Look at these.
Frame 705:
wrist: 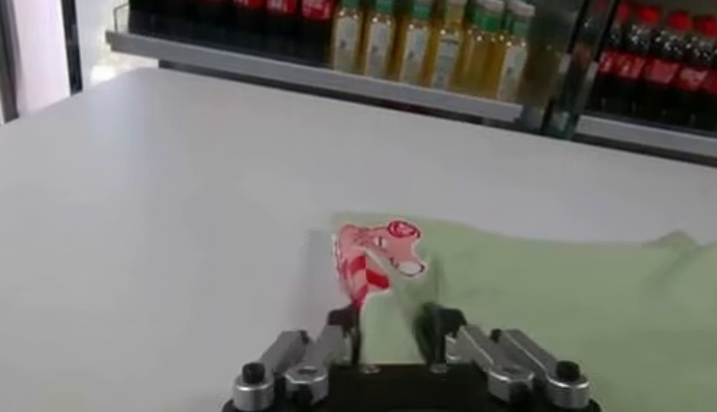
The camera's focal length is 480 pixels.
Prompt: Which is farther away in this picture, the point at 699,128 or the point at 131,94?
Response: the point at 699,128

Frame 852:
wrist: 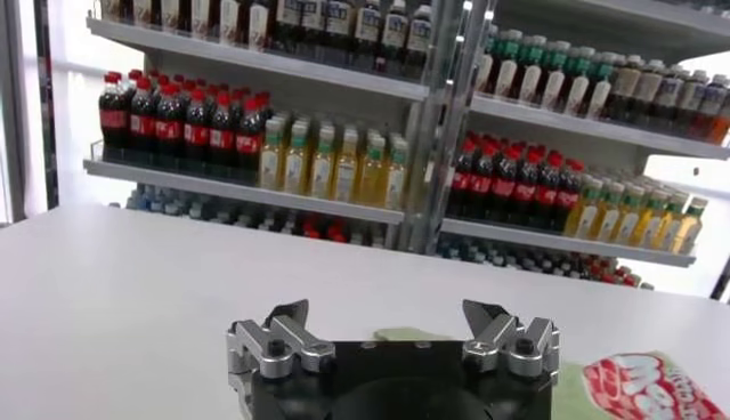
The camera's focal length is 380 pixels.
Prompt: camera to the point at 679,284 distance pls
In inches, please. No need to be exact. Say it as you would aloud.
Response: seventy-four inches

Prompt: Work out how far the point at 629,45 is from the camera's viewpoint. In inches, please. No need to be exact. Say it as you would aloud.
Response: fifty-three inches

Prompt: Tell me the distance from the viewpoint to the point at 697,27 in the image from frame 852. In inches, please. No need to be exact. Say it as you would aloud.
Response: forty-three inches

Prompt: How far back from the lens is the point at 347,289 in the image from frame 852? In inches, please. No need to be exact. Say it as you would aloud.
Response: nineteen inches

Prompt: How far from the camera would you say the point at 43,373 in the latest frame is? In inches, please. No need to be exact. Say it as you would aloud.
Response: eleven inches

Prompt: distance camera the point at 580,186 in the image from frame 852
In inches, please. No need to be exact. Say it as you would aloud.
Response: forty-five inches

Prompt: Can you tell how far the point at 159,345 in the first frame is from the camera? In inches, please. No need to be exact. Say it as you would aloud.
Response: eight inches

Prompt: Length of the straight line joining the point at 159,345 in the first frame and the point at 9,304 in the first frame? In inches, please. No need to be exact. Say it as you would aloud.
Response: three inches

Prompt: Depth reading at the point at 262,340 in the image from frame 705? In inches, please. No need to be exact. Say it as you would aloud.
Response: nine inches

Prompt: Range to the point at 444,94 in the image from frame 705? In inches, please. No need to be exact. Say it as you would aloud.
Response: forty inches

